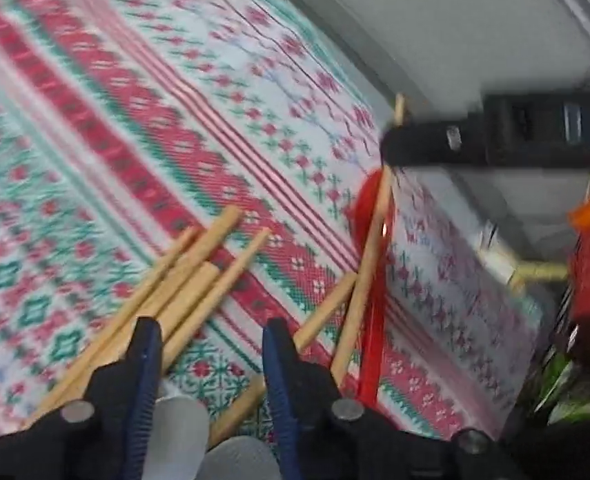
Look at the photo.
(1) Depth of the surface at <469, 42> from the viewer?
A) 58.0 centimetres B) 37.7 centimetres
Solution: A
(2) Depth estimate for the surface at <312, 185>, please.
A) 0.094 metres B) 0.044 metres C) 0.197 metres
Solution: C
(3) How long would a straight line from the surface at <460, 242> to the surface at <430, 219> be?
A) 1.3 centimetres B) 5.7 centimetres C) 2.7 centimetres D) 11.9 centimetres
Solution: C
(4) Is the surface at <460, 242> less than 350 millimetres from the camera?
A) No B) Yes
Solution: B
